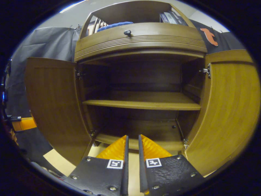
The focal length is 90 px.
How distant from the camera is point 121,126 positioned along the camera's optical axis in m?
0.599

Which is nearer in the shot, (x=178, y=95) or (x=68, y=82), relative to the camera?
(x=68, y=82)

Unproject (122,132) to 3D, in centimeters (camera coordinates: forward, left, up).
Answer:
(53.4, 5.1, -25.5)

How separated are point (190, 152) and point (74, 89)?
1.977 feet

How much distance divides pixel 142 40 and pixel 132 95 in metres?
0.310

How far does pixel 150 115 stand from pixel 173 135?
267mm

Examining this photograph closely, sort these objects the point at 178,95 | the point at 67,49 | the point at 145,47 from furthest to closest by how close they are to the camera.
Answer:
the point at 67,49 → the point at 178,95 → the point at 145,47

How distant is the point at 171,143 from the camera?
1.305 ft

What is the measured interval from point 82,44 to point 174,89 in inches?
22.95

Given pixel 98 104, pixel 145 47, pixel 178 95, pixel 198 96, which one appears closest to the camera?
pixel 145 47

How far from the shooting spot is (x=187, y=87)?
39.7cm

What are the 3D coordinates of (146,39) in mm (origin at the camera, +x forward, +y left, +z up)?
(211, -51, 210)

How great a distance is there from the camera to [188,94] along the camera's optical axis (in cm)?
38.2

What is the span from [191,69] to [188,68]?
49 millimetres

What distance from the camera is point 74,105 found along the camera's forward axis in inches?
12.57

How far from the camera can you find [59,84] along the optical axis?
9.54 inches

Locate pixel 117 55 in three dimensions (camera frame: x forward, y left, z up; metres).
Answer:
(0.258, 0.042, 0.162)

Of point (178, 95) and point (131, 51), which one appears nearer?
point (131, 51)

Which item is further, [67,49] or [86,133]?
[67,49]

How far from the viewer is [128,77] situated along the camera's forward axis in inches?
21.53

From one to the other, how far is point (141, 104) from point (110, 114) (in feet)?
1.382

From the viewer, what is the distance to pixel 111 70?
0.558m

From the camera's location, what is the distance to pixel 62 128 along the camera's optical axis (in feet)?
0.798
